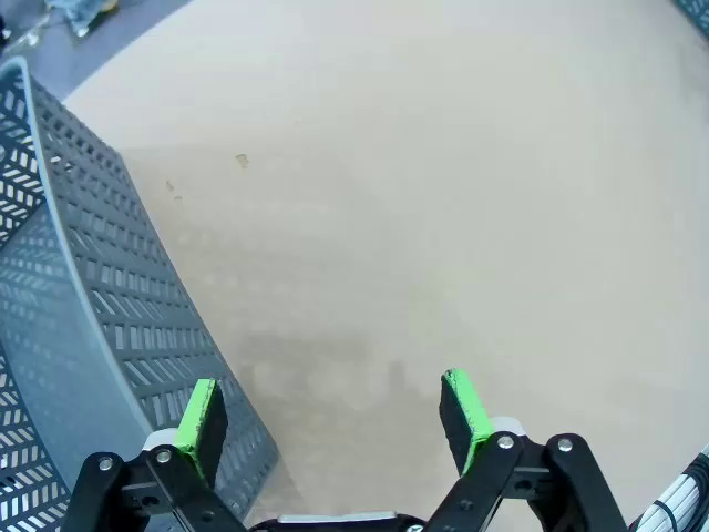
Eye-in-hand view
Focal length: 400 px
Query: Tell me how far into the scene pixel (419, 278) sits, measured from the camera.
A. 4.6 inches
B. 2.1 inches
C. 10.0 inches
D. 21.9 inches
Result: C
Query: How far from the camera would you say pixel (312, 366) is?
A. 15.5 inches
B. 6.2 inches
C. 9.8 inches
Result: C
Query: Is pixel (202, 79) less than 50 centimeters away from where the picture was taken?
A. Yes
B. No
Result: A
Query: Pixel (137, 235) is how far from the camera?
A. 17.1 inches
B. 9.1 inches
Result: B
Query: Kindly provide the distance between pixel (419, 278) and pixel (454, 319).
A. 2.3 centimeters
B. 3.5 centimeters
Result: B
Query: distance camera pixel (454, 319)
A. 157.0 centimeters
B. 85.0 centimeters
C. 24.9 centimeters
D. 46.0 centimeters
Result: C
